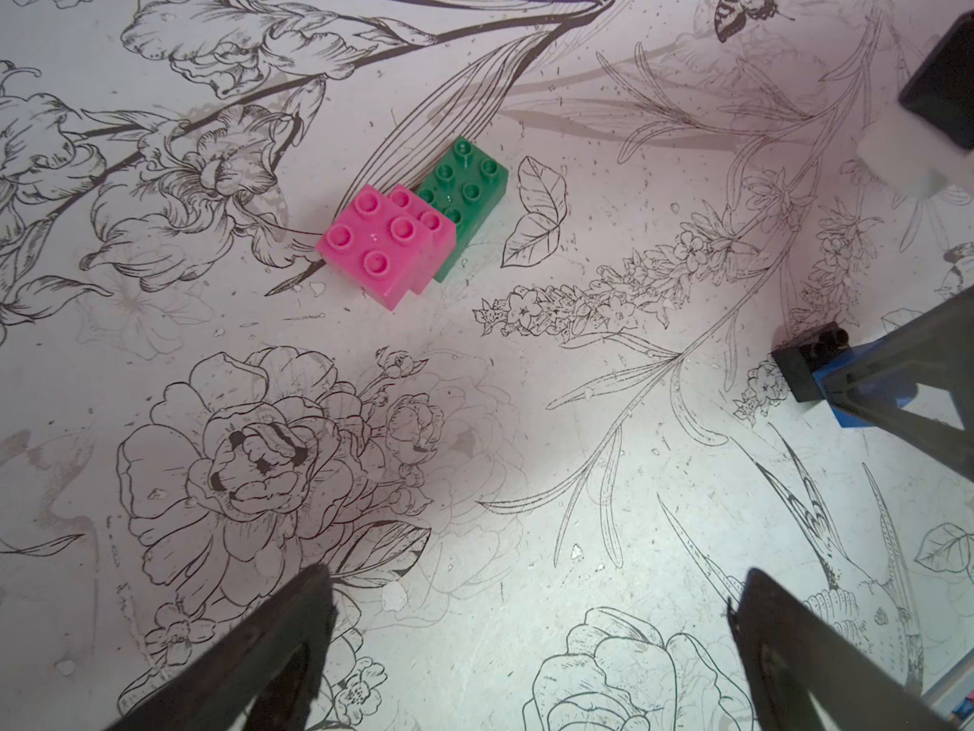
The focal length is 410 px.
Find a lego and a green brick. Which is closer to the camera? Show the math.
Lego: pixel (379, 242), depth ≈ 15.7 cm
Green brick: pixel (464, 187), depth ≈ 20.5 cm
Depths: 15.7 < 20.5
Closer to the camera: lego
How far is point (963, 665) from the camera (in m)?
0.23
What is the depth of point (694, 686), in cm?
20.4
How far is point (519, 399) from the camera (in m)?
0.21
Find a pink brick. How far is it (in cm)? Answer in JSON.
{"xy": [443, 235], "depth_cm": 18.1}
